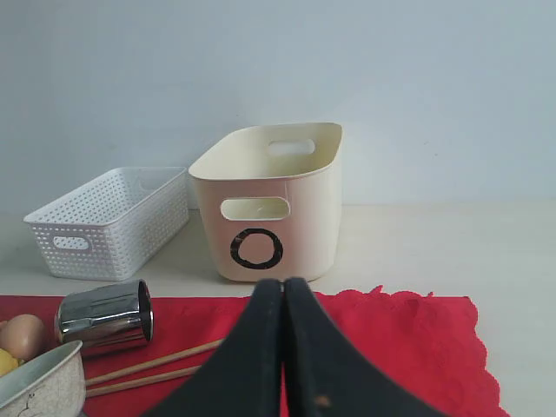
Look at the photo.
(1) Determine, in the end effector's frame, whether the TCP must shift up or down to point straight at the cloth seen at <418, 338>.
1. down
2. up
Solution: 1. down
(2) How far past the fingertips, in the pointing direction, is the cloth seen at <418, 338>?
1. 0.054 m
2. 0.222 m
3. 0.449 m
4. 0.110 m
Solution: 2. 0.222 m
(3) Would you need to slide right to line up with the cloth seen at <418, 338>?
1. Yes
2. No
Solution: 1. Yes
